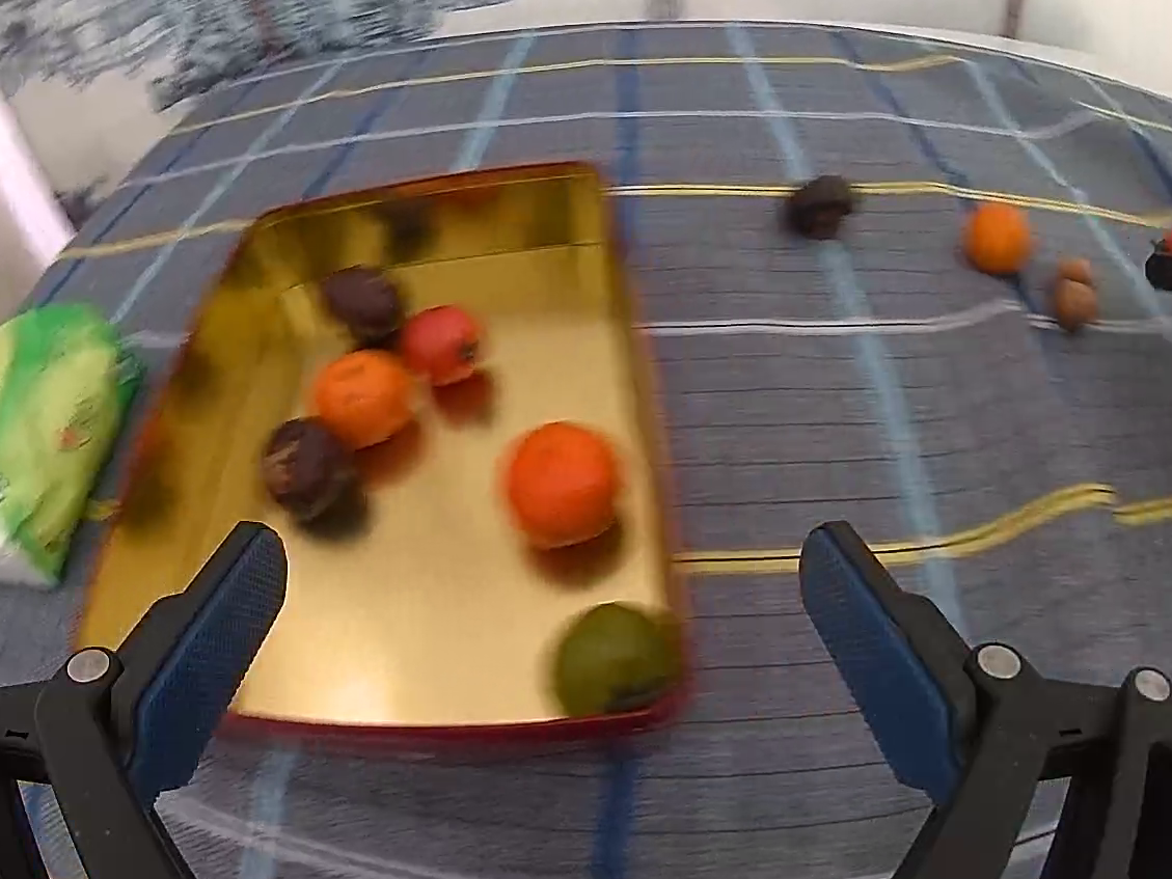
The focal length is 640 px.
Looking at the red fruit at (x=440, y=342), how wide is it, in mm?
34 mm

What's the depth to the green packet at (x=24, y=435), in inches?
8.1 in

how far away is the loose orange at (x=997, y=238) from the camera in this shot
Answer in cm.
24.9 cm

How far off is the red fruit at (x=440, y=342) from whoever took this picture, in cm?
24.1 cm

